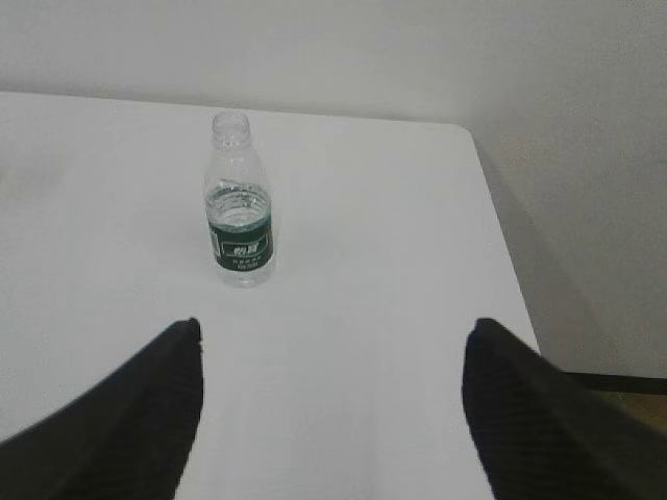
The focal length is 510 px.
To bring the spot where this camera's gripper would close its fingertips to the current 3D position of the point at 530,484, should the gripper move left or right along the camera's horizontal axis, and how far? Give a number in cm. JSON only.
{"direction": "right", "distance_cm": 3.4}

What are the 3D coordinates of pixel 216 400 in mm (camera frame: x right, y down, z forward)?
(-99, 139, 424)

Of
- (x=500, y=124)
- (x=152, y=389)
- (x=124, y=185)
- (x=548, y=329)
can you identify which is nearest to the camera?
(x=152, y=389)

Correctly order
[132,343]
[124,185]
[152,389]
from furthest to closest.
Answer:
[124,185] → [132,343] → [152,389]

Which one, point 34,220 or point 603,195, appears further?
point 603,195

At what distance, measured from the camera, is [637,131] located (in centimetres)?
72.8

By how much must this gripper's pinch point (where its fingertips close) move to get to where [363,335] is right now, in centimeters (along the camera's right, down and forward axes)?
(2.7, 7.3, 36.1)

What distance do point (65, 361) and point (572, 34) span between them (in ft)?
2.16

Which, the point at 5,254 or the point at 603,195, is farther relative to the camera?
the point at 603,195

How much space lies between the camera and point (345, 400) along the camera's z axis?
43.3cm

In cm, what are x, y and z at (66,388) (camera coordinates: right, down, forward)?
(-22.0, 12.7, 42.0)

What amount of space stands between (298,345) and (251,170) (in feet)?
0.54

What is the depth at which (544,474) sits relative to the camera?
0.08 meters

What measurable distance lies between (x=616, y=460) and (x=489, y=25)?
25.59 inches

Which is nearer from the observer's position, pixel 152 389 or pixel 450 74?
pixel 152 389

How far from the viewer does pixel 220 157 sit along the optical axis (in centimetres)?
43.2

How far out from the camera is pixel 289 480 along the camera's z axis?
1.257ft

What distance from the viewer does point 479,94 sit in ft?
2.30

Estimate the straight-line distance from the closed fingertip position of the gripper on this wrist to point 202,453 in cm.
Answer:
32.3

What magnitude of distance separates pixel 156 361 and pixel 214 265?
0.44 m

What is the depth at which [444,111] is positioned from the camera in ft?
2.38

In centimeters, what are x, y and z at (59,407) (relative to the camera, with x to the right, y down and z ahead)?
(-21.8, 13.9, 40.7)

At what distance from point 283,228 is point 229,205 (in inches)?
5.23

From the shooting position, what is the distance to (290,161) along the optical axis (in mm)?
663

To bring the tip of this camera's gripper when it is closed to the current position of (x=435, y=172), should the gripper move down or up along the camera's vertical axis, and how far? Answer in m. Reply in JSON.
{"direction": "up", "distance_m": 0.104}

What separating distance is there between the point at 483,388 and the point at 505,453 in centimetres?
1.4

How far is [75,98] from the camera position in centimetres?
71.8
